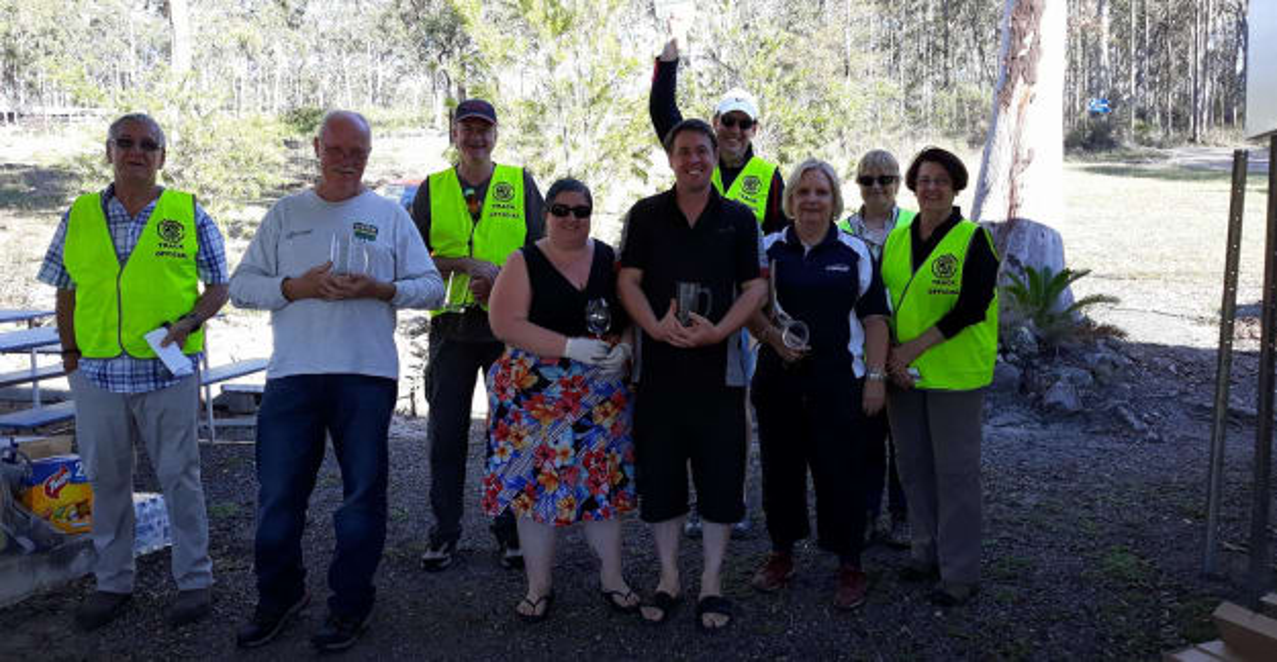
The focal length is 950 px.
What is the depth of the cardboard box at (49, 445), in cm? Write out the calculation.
Edge pixels: (18, 448), (74, 442)
Actual size ≈ 28.1 cm
Size in the image = sqrt((74 - 18)^2 + (448 - 442)^2) = 56 px
Distance = focal length * actual size / size in the image = 950 * 28.1 / 56 = 476.7 cm
